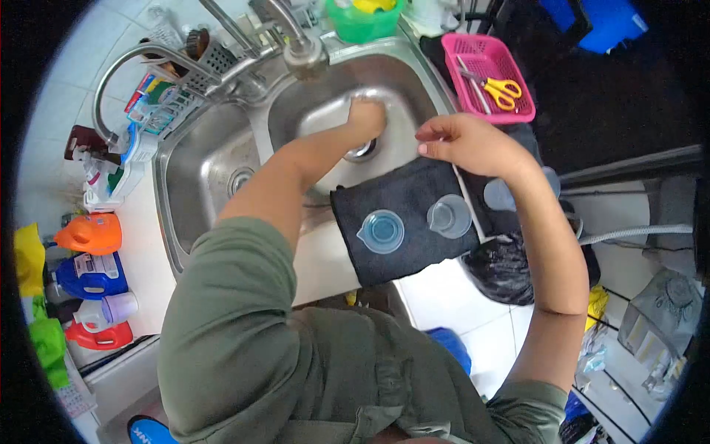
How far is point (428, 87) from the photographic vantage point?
1.145 feet

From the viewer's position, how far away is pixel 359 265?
1.158 feet

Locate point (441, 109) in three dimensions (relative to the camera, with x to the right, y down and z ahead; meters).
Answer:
(0.137, -0.213, 0.348)

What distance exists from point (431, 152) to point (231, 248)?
21.7cm

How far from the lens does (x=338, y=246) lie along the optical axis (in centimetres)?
35.4

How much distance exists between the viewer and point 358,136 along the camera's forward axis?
0.38m

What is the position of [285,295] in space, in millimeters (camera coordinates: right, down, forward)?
(-64, 54, 172)

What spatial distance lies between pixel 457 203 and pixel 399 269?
0.14 m

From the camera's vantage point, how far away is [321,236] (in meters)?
0.35

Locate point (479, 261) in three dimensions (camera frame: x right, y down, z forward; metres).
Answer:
(0.511, 0.143, 0.913)

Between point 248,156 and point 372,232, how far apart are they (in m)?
0.49

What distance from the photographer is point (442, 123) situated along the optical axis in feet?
0.72

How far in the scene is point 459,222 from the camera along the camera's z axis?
276mm

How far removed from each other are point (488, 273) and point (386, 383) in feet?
2.95

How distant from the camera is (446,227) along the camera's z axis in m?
0.28

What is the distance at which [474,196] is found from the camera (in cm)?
32.7
